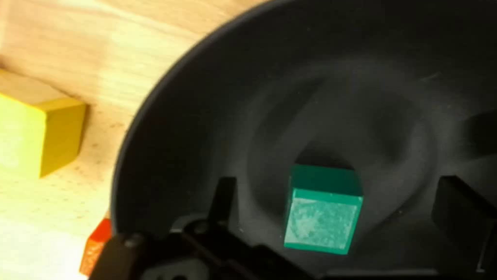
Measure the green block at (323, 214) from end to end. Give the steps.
True span ≈ 4.0 cm
Opposite edges: (320, 251), (328, 168)
Span in pixels = √((328 - 320)² + (251 - 168)²) = 83 px
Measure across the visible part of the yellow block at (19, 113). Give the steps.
True span ≈ 3.9 cm
Opposite edges: (3, 166), (30, 78)
Span in pixels = √((30 - 3)² + (166 - 78)²) = 92 px
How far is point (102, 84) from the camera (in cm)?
16.4
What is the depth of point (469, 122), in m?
0.15
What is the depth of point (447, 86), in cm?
14.8
